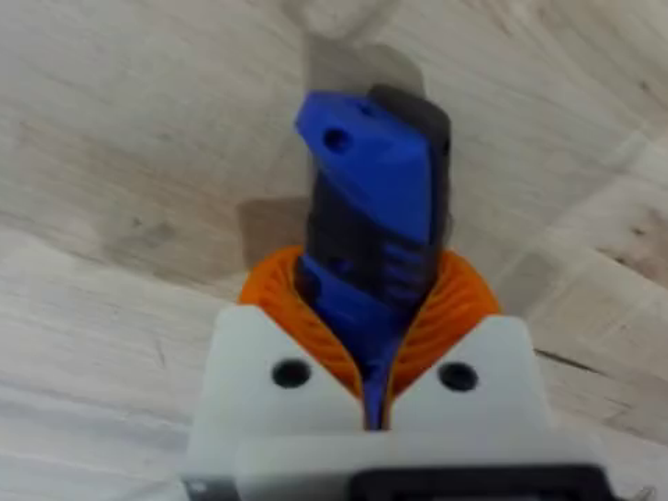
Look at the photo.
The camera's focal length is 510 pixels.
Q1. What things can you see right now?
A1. I can see a blue and black object held between white gripper jaws with orange fingertips, above a wooden surface.

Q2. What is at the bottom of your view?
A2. A robot gripper

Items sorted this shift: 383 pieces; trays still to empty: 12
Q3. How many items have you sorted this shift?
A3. 383 pieces

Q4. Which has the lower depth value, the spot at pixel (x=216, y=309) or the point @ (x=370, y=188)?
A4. The point @ (x=370, y=188)

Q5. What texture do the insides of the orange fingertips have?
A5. Curved ridges

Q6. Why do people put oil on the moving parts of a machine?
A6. Oil reduces friction, so the parts move smoothly and wear out more slowly.

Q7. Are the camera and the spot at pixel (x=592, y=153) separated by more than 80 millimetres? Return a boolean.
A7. True

